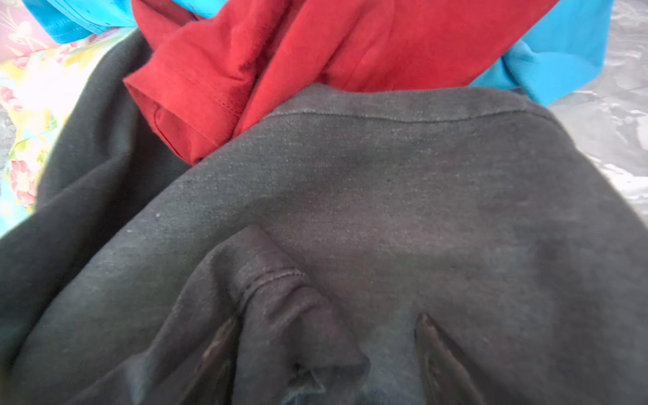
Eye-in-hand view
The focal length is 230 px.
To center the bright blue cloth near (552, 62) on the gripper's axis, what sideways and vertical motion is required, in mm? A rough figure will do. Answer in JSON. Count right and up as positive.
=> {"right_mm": 133, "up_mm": 94}
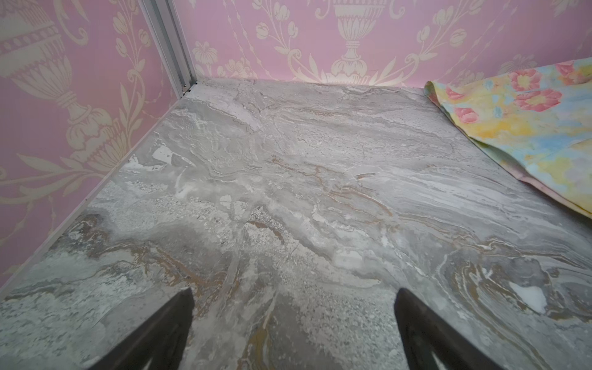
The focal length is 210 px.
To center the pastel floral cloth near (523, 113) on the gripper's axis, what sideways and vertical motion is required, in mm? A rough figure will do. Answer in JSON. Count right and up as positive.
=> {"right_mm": 309, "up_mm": 40}
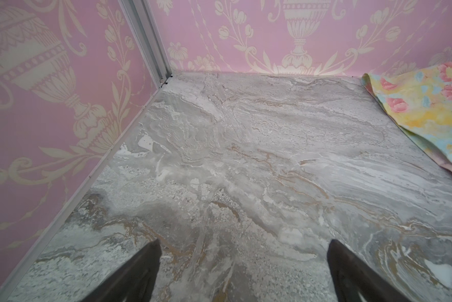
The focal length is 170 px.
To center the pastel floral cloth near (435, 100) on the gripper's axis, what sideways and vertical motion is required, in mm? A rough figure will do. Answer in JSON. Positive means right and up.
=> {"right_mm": 309, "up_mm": 32}
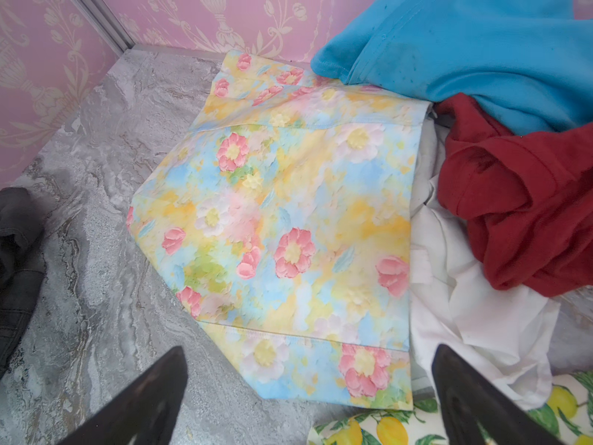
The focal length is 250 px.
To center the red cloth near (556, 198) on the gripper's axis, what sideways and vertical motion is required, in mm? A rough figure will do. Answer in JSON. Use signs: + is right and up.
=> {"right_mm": 191, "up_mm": 14}
